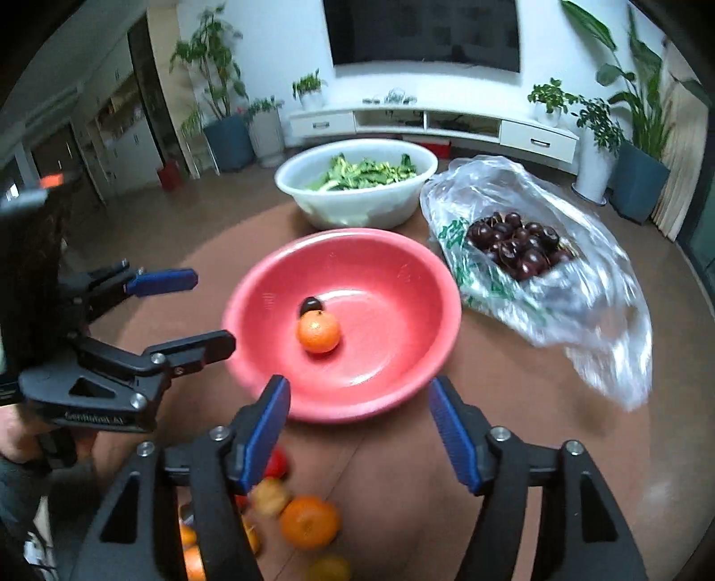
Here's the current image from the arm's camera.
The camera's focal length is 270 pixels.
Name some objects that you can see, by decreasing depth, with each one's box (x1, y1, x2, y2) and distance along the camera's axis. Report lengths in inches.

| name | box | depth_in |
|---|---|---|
| green potted plant | [244, 96, 285, 168] | 65.0 |
| green potted plant | [292, 69, 327, 110] | 57.9 |
| white TV cabinet | [290, 104, 578, 163] | 54.6 |
| green leafy vegetable | [307, 153, 416, 191] | 15.3 |
| white plastic basin | [275, 139, 438, 229] | 12.6 |
| red plastic basin | [223, 229, 461, 422] | 10.6 |
| small red tomato | [264, 446, 288, 479] | 6.6 |
| small yellow fruit | [249, 478, 290, 517] | 5.8 |

